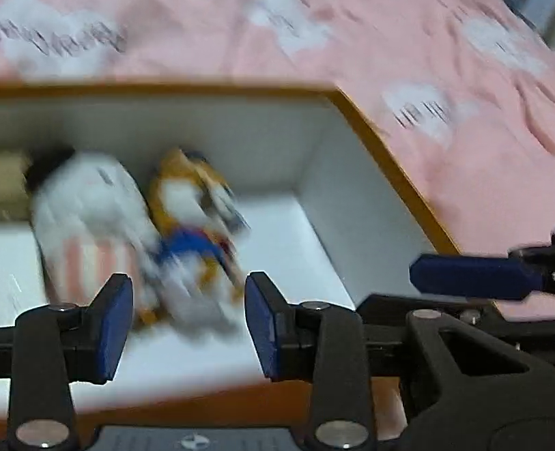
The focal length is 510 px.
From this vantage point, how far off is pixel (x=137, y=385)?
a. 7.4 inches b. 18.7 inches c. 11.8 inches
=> c
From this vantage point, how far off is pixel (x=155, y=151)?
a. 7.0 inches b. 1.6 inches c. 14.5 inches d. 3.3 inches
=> c
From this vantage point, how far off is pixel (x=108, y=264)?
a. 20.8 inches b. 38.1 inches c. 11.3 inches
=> c
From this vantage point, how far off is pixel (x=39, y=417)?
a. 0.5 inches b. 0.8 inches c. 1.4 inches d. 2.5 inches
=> d
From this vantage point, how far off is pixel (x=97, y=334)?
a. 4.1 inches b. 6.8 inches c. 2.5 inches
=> a
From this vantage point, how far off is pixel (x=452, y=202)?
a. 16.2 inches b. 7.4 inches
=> a
